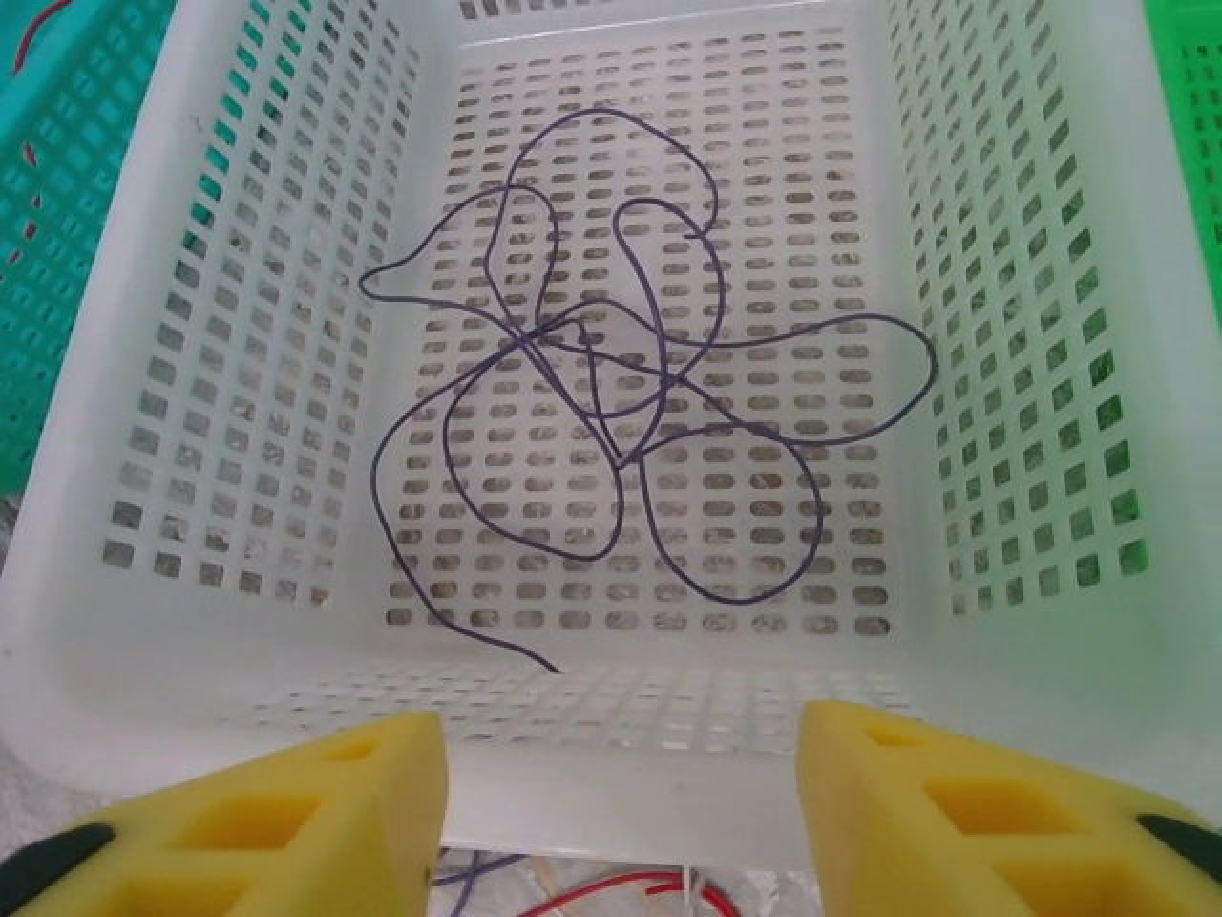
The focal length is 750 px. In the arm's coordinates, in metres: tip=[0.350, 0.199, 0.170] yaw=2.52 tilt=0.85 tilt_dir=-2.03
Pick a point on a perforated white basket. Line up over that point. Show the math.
Perforated white basket: pixel (191, 402)
Going straight down, the gripper lands at: (671, 749)
Gap right in the image ≈ -0.137 m
Gap up in the image ≈ 0.096 m
Image right, in the arm's axes = (cos(yaw), sin(yaw)) = (cos(2.52), sin(2.52)) = (-0.813, 0.582)
Image up, in the arm's axes = (-sin(yaw), cos(yaw)) = (-0.582, -0.813)
Move = gap right · image right + gap up · image up = -0.137 · (-0.813, 0.582) + 0.096 · (-0.582, -0.813) = (0.056, -0.158) m
Goal = tip + move = (0.350, 0.199) + (0.056, -0.158) = (0.406, 0.041) m
Distance to move = √(0.056² + (-0.158)²) = 0.168 m
Lined up to begin with (within 0.02 m)? 0.168 ≥ 0.02, so no
